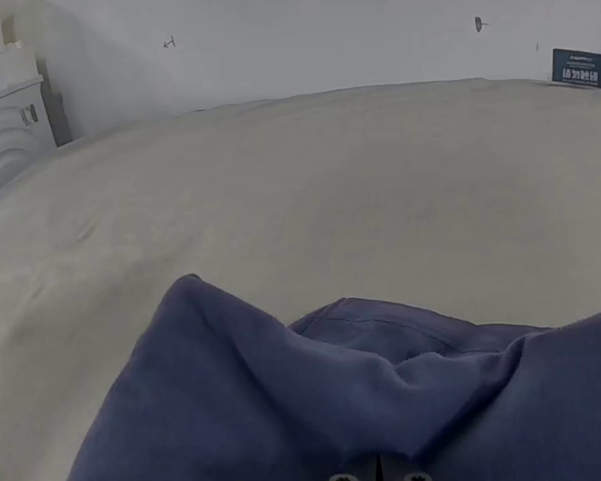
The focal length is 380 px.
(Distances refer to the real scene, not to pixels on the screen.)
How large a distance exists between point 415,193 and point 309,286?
13.1 centimetres

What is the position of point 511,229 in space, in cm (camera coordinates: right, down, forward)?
(13.8, -1.0, 22.3)

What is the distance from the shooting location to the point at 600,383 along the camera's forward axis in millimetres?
88

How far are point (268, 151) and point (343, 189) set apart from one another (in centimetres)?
17.7

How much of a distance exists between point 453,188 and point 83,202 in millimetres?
474

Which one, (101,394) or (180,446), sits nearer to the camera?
(180,446)

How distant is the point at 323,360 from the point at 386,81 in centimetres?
108.0

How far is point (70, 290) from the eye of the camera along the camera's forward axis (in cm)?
27.5

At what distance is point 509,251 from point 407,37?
3.205 feet

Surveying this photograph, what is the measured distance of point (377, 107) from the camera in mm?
617

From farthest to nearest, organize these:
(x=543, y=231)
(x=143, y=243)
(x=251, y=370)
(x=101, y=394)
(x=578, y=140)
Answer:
(x=578, y=140), (x=143, y=243), (x=543, y=231), (x=101, y=394), (x=251, y=370)

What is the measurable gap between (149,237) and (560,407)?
12.53 inches

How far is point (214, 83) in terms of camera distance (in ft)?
3.94

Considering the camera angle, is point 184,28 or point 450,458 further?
point 184,28

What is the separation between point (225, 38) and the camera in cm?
111.9

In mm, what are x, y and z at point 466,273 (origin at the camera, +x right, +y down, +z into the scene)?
(91, 17, 195)

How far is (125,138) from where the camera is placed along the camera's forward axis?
0.95m

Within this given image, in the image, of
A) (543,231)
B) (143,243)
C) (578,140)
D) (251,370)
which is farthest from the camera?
(578,140)

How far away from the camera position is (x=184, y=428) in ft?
0.40

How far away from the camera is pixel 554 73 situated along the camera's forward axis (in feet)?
2.83

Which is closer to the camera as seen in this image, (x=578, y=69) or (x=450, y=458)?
(x=450, y=458)

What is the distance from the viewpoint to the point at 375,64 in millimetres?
1029

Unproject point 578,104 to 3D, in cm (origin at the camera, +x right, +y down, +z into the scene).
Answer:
(47.4, -26.7, 52.5)
